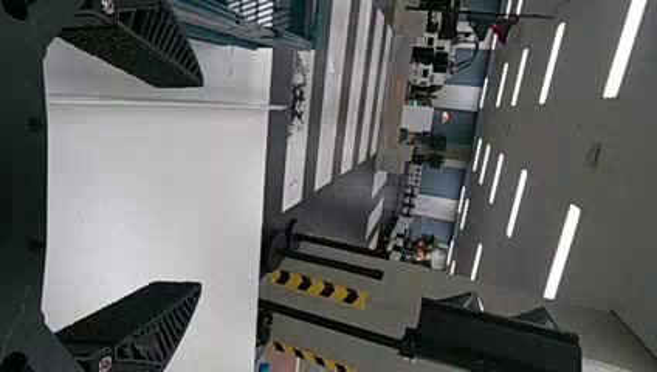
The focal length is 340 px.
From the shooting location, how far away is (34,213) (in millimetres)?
128

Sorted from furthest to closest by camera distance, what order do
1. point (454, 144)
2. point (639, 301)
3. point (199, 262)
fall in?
1. point (454, 144)
2. point (639, 301)
3. point (199, 262)

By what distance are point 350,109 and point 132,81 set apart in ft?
12.885

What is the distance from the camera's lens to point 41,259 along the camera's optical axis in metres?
0.130

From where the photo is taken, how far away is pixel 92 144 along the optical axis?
0.359 m

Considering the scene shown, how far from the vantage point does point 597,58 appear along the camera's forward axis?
3.886 metres

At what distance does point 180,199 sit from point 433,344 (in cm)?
158.0

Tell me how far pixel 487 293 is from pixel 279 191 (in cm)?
190.9

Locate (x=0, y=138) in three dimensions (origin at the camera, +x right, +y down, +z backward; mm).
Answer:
(-121, -17, -123)

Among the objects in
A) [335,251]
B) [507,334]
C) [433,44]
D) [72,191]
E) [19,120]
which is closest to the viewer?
[19,120]

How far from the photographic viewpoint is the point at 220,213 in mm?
605

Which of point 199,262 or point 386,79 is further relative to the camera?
point 386,79

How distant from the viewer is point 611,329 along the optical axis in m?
2.427

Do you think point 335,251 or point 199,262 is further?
point 335,251

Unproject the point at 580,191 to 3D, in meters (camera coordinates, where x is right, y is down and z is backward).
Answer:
(2.761, 0.077, -3.655)

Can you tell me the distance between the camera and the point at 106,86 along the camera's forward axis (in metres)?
0.359

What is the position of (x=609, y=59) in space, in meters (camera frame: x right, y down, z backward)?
(3.012, -1.340, -3.570)

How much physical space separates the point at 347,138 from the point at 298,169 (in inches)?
61.66

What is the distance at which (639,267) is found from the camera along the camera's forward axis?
98.20 inches

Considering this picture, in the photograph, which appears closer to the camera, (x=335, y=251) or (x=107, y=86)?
(x=107, y=86)

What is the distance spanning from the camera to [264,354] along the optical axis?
9.279ft

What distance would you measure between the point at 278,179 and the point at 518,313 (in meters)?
2.112

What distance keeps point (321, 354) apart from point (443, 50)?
864.9cm
